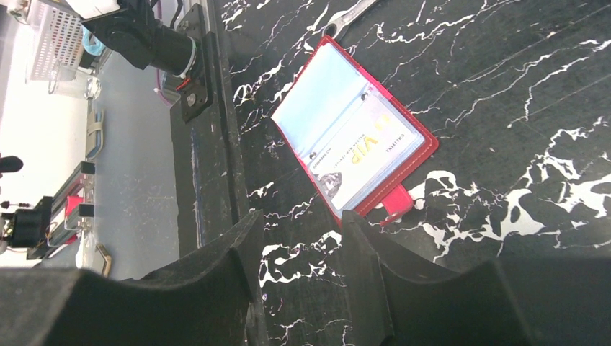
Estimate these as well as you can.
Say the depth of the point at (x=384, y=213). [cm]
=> Around 24.5cm.
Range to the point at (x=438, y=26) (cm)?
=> That's 23.8cm.
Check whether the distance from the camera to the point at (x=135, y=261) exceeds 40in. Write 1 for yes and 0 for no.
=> 0
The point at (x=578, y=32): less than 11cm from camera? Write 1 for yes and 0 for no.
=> 0
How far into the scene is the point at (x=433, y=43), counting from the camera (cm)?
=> The point at (x=433, y=43) sits about 23.8cm away.
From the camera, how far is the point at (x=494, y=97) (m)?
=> 0.205m or so.
